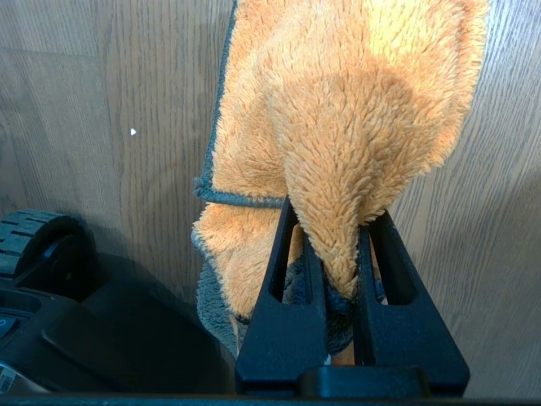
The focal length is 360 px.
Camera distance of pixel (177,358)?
44.6 cm from the camera.

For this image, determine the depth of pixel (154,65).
Close to 41.7 cm.

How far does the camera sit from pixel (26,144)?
Maybe 47.8 cm.

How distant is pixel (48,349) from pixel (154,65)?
Around 30.0 cm, point to point.

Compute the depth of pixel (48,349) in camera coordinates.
I'd estimate 30.5 cm.

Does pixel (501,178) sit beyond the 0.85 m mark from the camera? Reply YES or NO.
NO

